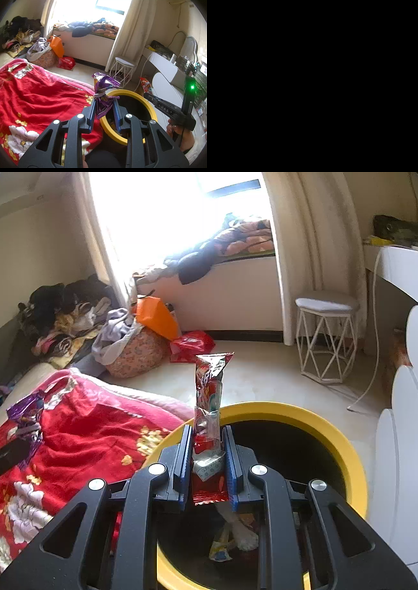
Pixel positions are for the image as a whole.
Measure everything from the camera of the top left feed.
In this image, which is closer: the crumpled purple snack wrapper @ column 103, row 90 or the red packet @ column 146, row 84?
crumpled purple snack wrapper
What depth would a depth sensor at the camera report for the spot at pixel column 76, row 69, in centimeters?
140.5
Depth to the red floral blanket @ column 38, row 93, please. Use centimeters.
24.5
Work out whether the spot at pixel column 96, row 28 or the spot at pixel column 154, row 102 is the more distant one.
spot at pixel column 96, row 28
